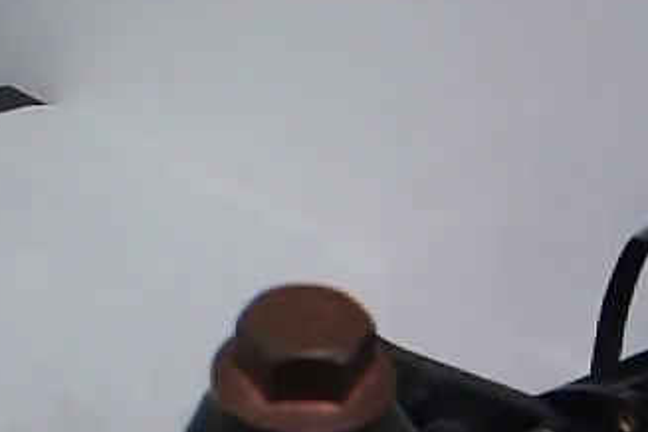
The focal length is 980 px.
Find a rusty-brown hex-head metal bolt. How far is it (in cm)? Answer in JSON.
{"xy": [306, 371], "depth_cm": 9.8}
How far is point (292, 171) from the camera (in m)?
0.81
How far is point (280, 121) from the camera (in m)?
0.80
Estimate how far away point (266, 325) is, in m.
0.10
